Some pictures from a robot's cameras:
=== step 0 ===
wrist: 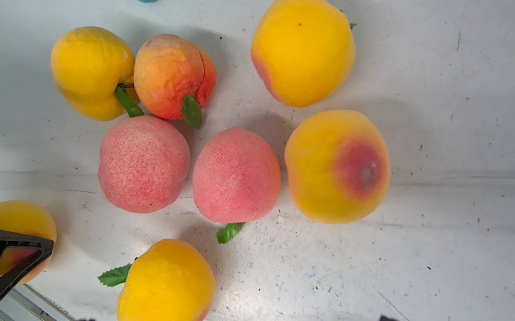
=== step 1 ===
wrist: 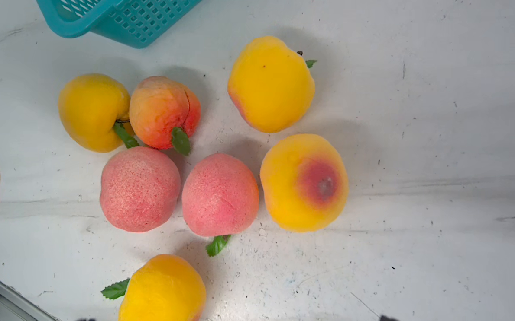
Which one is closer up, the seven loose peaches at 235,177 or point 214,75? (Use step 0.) the seven loose peaches at 235,177
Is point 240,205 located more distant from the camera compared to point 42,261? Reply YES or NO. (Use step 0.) NO
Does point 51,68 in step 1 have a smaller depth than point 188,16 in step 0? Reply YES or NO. NO
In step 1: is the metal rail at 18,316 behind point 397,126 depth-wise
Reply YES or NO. YES
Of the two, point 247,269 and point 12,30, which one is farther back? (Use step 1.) point 12,30
